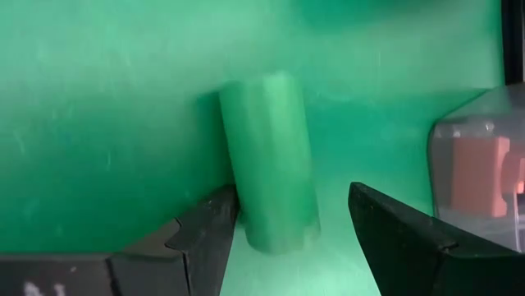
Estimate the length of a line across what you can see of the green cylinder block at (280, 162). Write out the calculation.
Physical size ~ 3.0 cm
Edge pixels: (233, 170), (311, 157)
Size in the image = sqrt((311 - 233)**2 + (170 - 157)**2) = 79 px
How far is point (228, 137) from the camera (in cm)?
9.5
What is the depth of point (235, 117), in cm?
9.1
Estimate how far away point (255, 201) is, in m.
0.094
